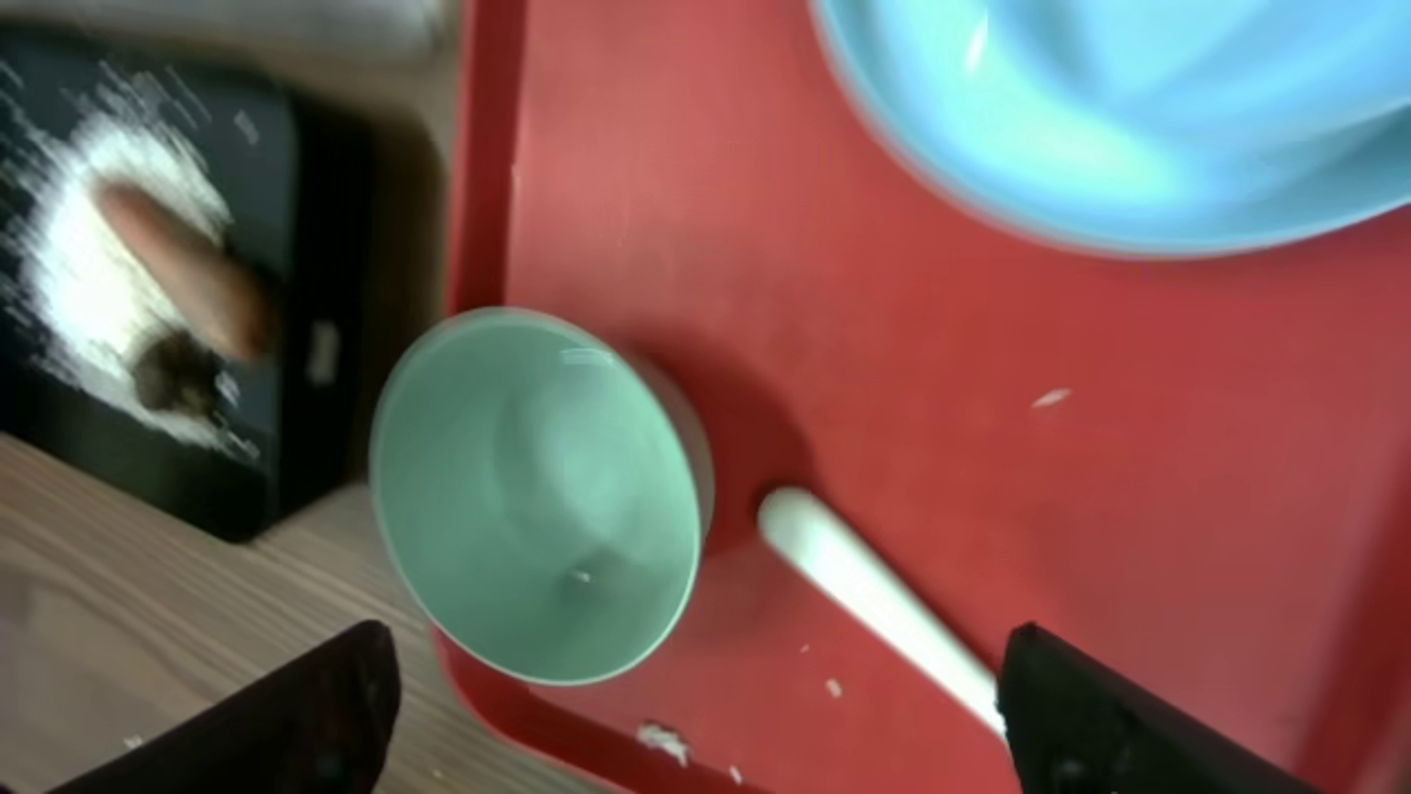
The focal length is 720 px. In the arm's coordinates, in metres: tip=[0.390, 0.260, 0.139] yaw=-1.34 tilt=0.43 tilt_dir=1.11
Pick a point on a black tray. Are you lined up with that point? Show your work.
Black tray: at (292, 177)
Spot straight below the gripper: (849, 438)
Error right in the picture ~ -0.185 m
Error up in the picture ~ 0.083 m
Picture right, in the arm's axes = (cos(yaw), sin(yaw)) = (cos(-1.34), sin(-1.34)) = (0.229, -0.973)
Picture up, in the arm's axes = (-sin(yaw), cos(yaw)) = (0.973, 0.229)
Move = error right * picture right + error up * picture up = -0.185 * (0.229, -0.973) + 0.083 * (0.973, 0.229) = (0.038, 0.199) m
Target = tip + move = (0.390, 0.260) + (0.038, 0.199) = (0.428, 0.459) m
Distance to move = sqrt(0.038**2 + 0.199**2) = 0.203 m
Lined up (within 0.02 m)? 0.203 >= 0.02, so no
